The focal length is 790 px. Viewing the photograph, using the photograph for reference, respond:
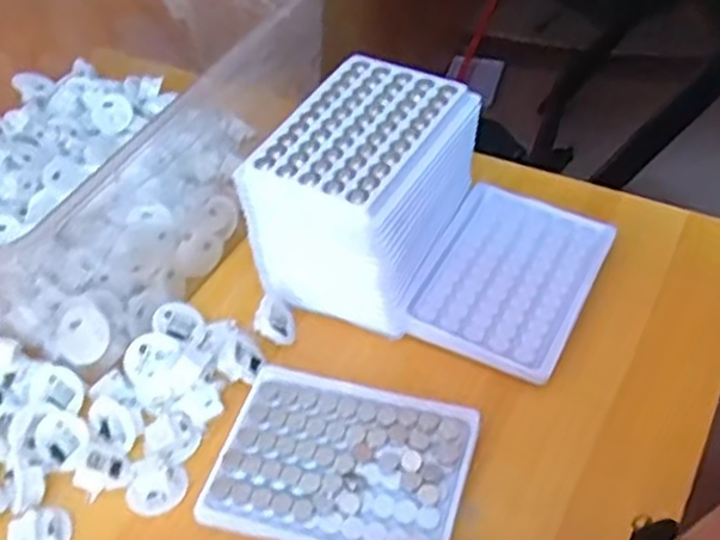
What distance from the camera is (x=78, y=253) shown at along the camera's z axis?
525 millimetres

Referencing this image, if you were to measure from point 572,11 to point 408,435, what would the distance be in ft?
3.87

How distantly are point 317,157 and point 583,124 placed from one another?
1.15 metres

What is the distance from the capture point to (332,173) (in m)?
0.43

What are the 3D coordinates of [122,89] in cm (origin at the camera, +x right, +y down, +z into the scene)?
(-19.0, -14.4, 63.3)

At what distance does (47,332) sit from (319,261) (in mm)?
165

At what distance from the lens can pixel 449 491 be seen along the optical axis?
40.5cm

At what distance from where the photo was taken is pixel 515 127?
1.40m

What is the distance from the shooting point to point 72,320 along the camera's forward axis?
459 millimetres

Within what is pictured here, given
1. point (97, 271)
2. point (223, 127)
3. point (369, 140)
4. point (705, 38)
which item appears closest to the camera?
point (369, 140)

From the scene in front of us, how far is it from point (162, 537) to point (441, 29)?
131.7cm

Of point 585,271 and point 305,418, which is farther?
point 585,271

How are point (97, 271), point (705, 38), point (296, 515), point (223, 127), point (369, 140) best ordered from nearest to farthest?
1. point (296, 515)
2. point (369, 140)
3. point (97, 271)
4. point (223, 127)
5. point (705, 38)

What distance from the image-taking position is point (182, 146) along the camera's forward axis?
0.59m

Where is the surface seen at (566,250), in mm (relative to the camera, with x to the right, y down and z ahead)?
(130, -12, 498)

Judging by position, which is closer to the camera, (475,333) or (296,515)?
(296,515)

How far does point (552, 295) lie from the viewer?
47.6 centimetres

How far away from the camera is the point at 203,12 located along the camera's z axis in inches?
23.23

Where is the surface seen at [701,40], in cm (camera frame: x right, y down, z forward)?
(56.7, -38.1, 131.0)

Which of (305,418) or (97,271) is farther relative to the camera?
(97,271)

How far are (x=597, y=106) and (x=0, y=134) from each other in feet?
3.71

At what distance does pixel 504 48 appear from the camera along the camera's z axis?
1416mm

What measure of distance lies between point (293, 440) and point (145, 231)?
0.20 meters
